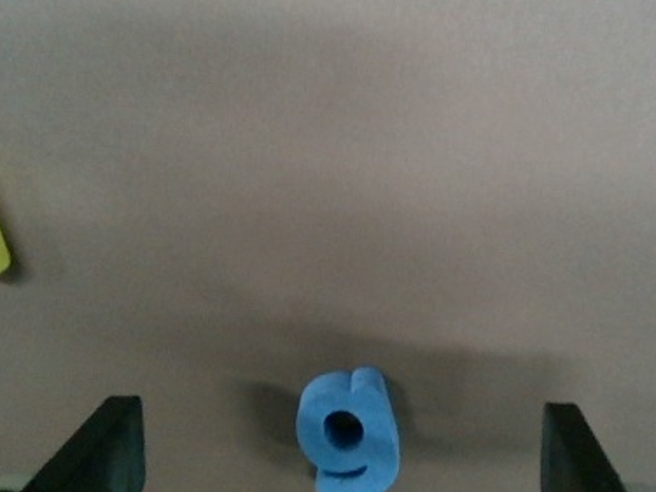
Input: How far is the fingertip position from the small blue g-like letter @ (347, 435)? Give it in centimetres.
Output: 0.5 cm
